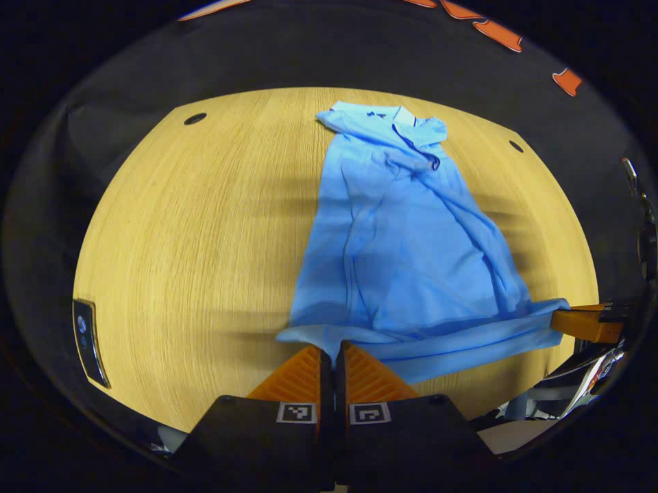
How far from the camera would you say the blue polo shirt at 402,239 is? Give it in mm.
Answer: 242 millimetres
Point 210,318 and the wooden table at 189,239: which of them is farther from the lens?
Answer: the wooden table at 189,239
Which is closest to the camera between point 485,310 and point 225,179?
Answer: point 485,310
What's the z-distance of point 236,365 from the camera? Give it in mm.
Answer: 173 millimetres
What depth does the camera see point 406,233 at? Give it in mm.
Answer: 247 millimetres
